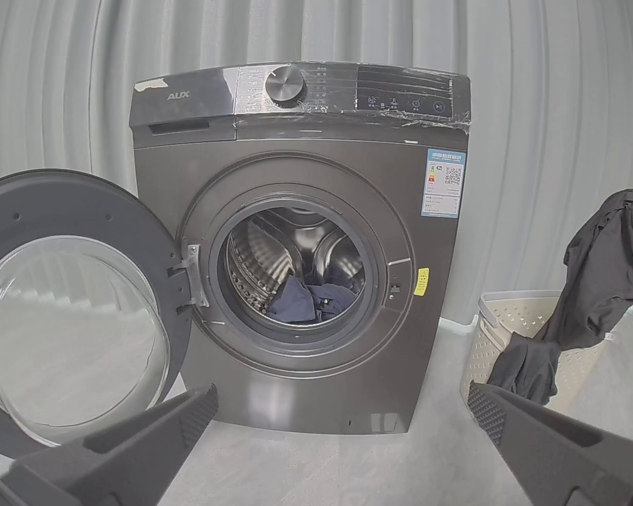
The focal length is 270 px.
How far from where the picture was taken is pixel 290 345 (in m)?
0.548

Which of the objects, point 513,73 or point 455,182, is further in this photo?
point 513,73

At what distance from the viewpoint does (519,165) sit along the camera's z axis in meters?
0.880

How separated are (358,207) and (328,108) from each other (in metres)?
0.165

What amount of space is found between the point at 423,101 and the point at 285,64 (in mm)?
224

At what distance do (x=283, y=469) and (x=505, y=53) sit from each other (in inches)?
59.67

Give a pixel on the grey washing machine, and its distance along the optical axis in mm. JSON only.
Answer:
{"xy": [306, 167], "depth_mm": 425}

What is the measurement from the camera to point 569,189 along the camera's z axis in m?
0.866

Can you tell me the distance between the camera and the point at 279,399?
23.65 inches

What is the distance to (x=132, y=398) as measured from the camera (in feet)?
1.259

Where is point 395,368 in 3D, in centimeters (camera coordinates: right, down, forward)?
(16.8, 25.1, 53.9)

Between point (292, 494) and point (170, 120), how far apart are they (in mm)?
808

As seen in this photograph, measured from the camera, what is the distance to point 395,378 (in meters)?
0.550

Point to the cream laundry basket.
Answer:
[503,322]

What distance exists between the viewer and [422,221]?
16.89 inches

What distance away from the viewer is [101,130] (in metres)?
0.878

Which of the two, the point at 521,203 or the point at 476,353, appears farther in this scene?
the point at 521,203

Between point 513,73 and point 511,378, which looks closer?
point 511,378

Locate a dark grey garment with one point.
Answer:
(600,281)

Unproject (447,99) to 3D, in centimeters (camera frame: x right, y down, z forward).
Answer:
(20.2, -24.2, 35.6)
